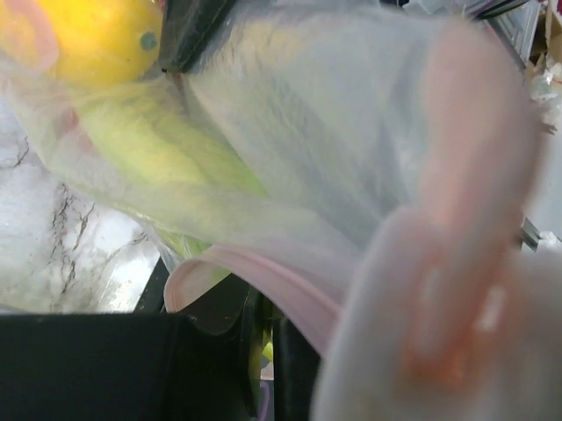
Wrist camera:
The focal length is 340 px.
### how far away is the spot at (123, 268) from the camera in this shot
343 millimeters.

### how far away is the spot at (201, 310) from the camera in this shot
80 millimeters.

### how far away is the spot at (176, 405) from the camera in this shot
36 millimeters.

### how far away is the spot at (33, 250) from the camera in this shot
302 millimeters.

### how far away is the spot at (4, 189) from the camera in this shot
291 millimeters.

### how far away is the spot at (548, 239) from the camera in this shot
821 millimeters.

